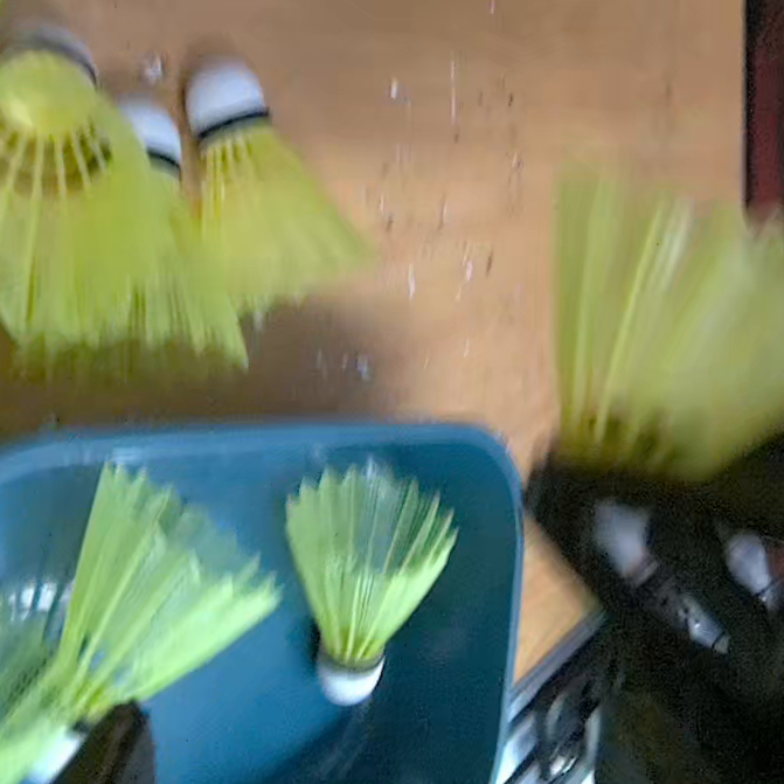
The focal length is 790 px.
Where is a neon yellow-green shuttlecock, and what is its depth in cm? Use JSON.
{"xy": [715, 330], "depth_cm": 15.0}
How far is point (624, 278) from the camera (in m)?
0.16
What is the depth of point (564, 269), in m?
0.17
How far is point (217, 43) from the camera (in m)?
0.28
